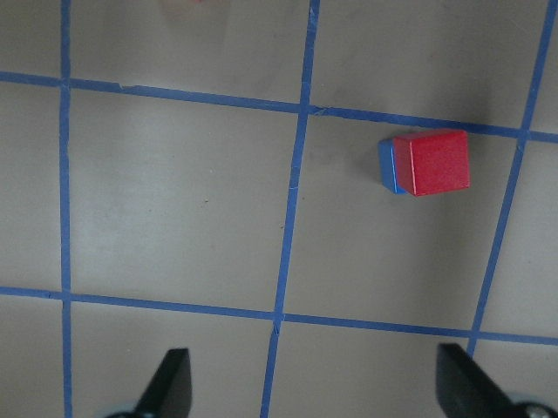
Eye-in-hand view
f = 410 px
(1) Tell me how wide the red block @ (431, 157) is.
Options: 117 mm | 60 mm
Solution: 60 mm
(2) How far back from the lens is the red block @ (431, 157)?
Options: 1207 mm | 642 mm | 2271 mm | 341 mm
Solution: 341 mm
